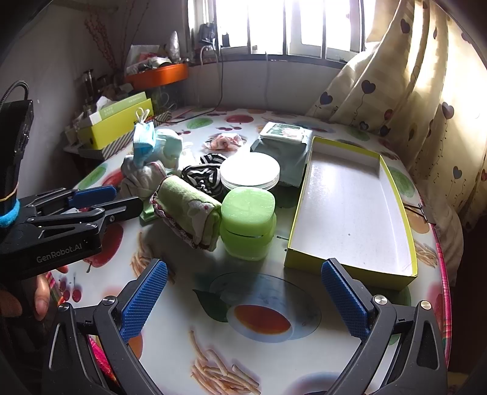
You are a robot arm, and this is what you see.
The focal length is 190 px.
<question>If a depth map placed the wipes pack at (280, 132) at the distance where the green plastic jar at (248, 225) really is, would the mapped distance for the wipes pack at (280, 132) be too high or too low?</question>
<answer>too low</answer>
<question>Picture a shutter sliding up over the image from the bottom. Which gets covered first: the green plastic jar at (248, 225) or the wipes pack at (280, 132)?</question>
<answer>the green plastic jar</answer>
<question>Hit the empty yellow-rimmed box at (350, 210) sideways toward the nearest side edge of the frame. Which way is that, left or right?</question>
<answer>right</answer>
<question>In image terms, which way, right or left, should the gripper shift to go from the green plastic jar at (248, 225) over to the blue face mask at (143, 146)?</question>
<answer>left</answer>
<question>Moving a pointer rightward across the image, is the blue face mask at (143, 146) reached after the green plastic jar at (248, 225)?</question>
<answer>no</answer>
